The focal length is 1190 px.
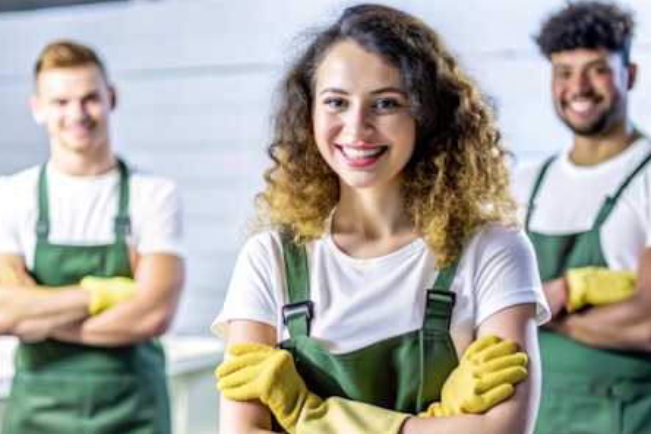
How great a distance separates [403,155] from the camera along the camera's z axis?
182 cm

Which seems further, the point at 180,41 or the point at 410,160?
the point at 180,41

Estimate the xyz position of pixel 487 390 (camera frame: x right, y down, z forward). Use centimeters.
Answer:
(23, 25, 170)

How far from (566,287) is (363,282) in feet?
3.27

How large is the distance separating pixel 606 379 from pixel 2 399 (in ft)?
5.43

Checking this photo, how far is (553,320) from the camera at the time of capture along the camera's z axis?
2.73 m

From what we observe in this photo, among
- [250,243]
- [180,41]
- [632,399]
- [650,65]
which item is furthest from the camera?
[180,41]

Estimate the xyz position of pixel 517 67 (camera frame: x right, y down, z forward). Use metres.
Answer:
(0.70, -0.54, 4.36)

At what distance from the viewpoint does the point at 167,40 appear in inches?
200

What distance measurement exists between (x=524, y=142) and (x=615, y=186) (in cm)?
162

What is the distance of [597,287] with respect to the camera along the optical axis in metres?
2.67

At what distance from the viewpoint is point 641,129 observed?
4.18 m

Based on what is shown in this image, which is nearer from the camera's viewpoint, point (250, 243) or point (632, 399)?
point (250, 243)

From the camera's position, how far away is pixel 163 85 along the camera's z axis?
510 centimetres

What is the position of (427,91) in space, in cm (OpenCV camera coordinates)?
(16, -19, 183)

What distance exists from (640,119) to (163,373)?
196 cm

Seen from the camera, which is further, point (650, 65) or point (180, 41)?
point (180, 41)

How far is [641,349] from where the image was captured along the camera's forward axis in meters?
2.68

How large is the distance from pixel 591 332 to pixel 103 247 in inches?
50.5

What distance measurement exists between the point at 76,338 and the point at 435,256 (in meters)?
1.48

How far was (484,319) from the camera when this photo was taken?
1.79 meters

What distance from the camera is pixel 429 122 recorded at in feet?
6.07

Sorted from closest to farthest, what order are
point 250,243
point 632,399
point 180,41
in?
point 250,243 < point 632,399 < point 180,41
